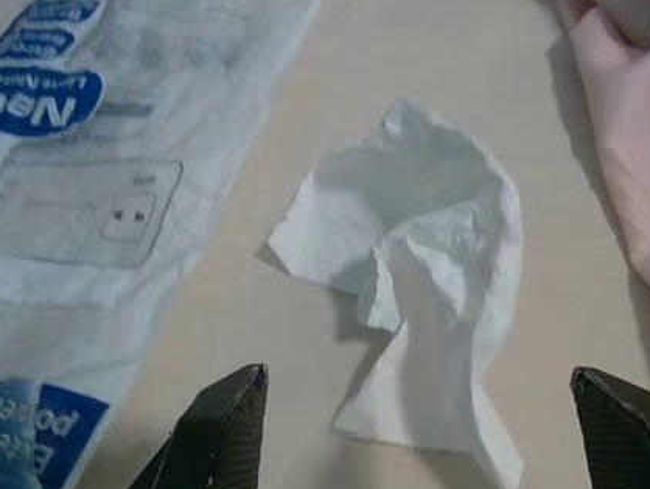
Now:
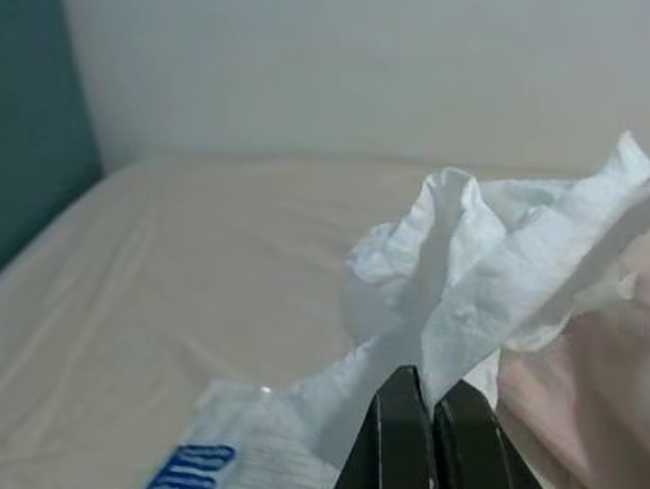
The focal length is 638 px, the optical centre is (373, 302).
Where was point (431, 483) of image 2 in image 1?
on the gripper
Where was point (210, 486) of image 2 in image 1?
[94, 7]
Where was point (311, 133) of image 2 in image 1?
out of view
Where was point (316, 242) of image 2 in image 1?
out of view
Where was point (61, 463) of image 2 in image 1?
out of view
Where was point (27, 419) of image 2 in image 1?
out of view
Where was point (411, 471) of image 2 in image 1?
on the gripper
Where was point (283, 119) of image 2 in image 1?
out of view
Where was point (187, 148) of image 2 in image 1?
out of view
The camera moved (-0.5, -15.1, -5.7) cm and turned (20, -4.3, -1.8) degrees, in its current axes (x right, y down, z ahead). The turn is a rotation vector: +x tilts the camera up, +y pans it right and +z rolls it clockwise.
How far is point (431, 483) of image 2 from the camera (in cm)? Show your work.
In image 1: it moves with the camera, so can't triangulate
Estimated depth ≈ 7.4 cm
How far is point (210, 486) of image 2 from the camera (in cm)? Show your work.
In image 1: (94, 7)
Lens distortion: small
Without the rotation = (94, 7) rotated by (-20, 4.3, 1.8) degrees = (177, 246)
Disparity in y = 246 - 486 = -240 px
Pixels from centre = 246 - 302 = -56 px
Depth = (focal length * move down - pixels from centre * move ahead) / disparity = (638 * (-15.1) - (-56) * (-5.7)) / (-240) = (-9633.8 - 319.2) / (-240) = -9953 / (-240) = 41.5 cm
